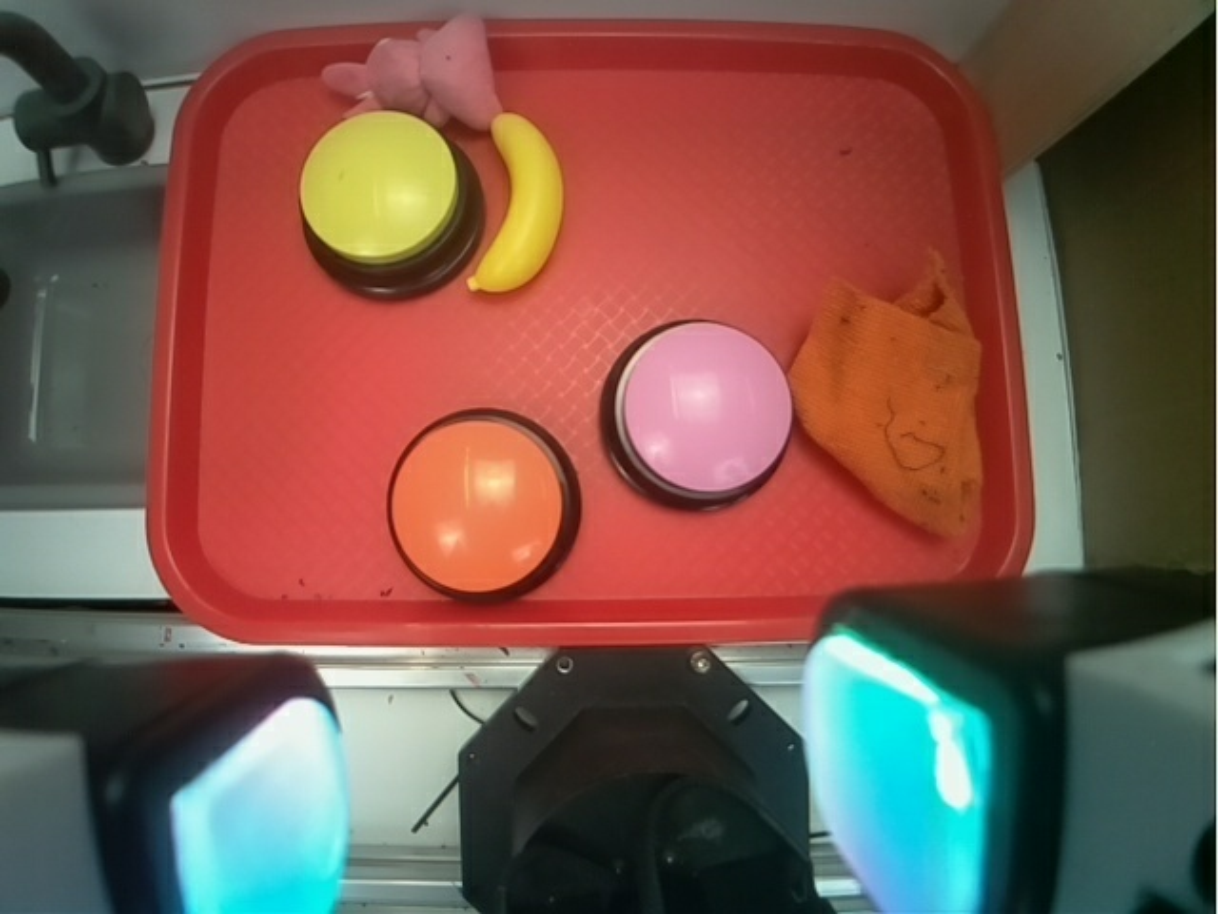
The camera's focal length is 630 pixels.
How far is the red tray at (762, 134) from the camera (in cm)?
30.6
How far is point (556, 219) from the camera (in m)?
0.30
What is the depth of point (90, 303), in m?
0.32
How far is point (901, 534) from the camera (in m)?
0.30
